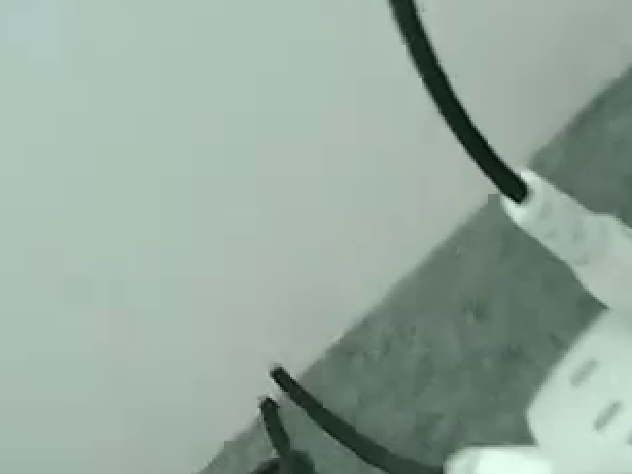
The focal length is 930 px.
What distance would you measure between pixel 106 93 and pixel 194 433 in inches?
6.82

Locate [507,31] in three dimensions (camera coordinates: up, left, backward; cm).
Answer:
(6.3, -5.9, -28.7)

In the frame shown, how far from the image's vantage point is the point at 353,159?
1.010 feet

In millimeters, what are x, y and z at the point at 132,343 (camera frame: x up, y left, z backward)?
(-43, 73, -374)

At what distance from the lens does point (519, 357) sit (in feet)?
0.839

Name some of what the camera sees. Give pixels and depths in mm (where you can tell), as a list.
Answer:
- pale wall [9,122]: 308 mm
- corded plug [604,250]

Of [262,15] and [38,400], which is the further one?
[38,400]

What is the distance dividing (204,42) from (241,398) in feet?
0.550

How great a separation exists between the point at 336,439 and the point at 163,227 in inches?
3.84

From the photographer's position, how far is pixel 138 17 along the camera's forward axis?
11.08 inches

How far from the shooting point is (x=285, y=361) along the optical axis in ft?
1.236

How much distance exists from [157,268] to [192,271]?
0.042 feet

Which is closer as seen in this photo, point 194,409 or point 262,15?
point 262,15

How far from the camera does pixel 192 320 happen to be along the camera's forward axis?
1.187ft

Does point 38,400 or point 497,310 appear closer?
point 497,310

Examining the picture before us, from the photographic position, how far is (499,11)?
283 millimetres

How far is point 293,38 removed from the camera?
0.281 meters

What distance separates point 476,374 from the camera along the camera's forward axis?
27.1 centimetres
